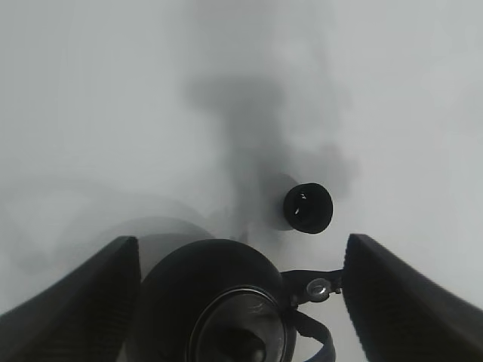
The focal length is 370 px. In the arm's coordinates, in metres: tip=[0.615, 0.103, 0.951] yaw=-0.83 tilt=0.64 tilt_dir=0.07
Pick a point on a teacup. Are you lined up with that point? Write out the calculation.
Teacup: at (308, 208)
Where the gripper would land, going straight down: (123, 228)
Offset right in the image ≈ 0.182 m
Offset up in the image ≈ 0.019 m
Image right, in the arm's axes = (cos(yaw), sin(yaw)) = (cos(-0.83), sin(-0.83)) = (0.675, -0.738)
Image up, in the arm's axes = (-sin(yaw), cos(yaw)) = (0.738, 0.675)
Move = offset right * image right + offset up * image up = 0.182 * (0.675, -0.738) + 0.019 * (0.738, 0.675) = (0.137, -0.121) m
New position = tip + move = (0.615, 0.103) + (0.137, -0.121) = (0.752, -0.018) m
Length of the move = sqrt(0.137^2 + (-0.121)^2) = 0.183 m
Lined up (within 0.02 m)? 0.183 >= 0.02, so no
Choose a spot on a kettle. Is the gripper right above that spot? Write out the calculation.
Kettle: at (226, 301)
Where the gripper would land, going straight down: (123, 228)
Offset right in the image ≈ 0.056 m
Offset up in the image ≈ -0.046 m
Image right, in the arm's axes = (cos(yaw), sin(yaw)) = (cos(-0.83), sin(-0.83)) = (0.675, -0.738)
Image up, in the arm's axes = (-sin(yaw), cos(yaw)) = (0.738, 0.675)
Move = offset right * image right + offset up * image up = 0.056 * (0.675, -0.738) + (-0.046) * (0.738, 0.675) = (0.004, -0.072) m
New position = tip + move = (0.615, 0.103) + (0.004, -0.072) = (0.619, 0.031) m
Length of the move = sqrt(0.004^2 + (-0.072)^2) = 0.072 m
Lined up (within 0.02 m)? 0.072 >= 0.02, so no
